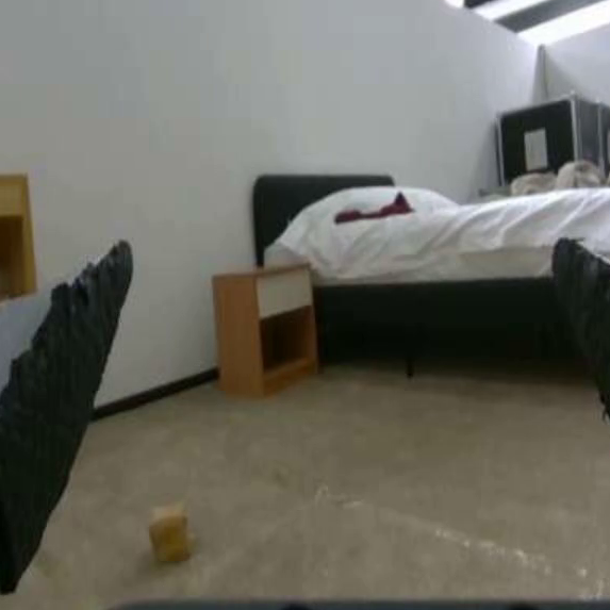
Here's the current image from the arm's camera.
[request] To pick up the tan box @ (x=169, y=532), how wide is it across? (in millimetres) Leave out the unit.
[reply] 90
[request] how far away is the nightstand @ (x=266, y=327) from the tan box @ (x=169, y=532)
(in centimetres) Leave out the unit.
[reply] 134.6
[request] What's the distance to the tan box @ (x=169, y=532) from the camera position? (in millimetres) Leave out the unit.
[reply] 1168
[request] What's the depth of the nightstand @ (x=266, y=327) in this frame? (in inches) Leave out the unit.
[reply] 98.0
